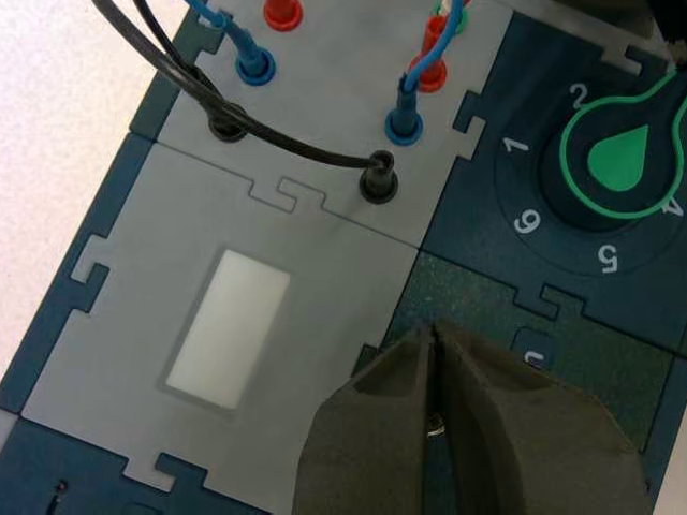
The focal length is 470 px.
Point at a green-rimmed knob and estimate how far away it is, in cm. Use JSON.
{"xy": [612, 177], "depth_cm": 14.9}
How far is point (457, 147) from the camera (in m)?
0.168
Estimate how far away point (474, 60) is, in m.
0.172
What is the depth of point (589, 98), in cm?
17.4
